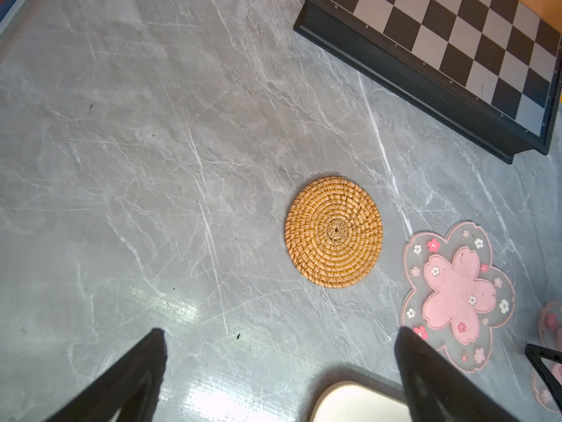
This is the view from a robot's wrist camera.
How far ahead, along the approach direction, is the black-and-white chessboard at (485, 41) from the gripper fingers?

Something like 25.5 centimetres.

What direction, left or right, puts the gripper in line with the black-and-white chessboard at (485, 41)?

Right, no doubt.

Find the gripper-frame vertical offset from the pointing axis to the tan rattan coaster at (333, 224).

Move 3.8 centimetres down.

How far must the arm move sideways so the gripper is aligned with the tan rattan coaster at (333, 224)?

Something like 5.7 centimetres right.

